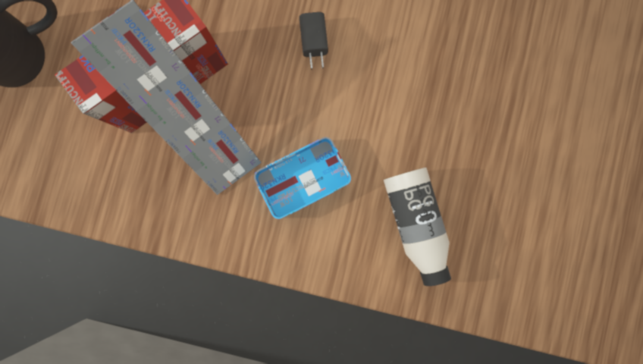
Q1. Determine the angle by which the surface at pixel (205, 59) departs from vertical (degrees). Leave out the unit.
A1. 0

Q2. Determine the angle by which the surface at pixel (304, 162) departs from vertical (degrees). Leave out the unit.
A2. 90

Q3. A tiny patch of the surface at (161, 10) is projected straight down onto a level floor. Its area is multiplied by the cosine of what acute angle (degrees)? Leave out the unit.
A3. 0

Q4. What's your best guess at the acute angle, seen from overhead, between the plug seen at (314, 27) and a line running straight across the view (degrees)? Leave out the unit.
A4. 84

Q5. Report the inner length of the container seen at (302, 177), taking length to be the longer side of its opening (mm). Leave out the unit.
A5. 91

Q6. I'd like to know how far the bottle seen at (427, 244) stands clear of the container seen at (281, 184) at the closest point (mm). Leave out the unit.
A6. 36

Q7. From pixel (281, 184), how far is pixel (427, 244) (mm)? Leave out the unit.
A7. 171

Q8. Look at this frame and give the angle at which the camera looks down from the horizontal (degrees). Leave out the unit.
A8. 86

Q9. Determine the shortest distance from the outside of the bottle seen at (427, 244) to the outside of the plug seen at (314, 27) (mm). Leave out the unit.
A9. 144

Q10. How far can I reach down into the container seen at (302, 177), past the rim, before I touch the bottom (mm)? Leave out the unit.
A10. 22

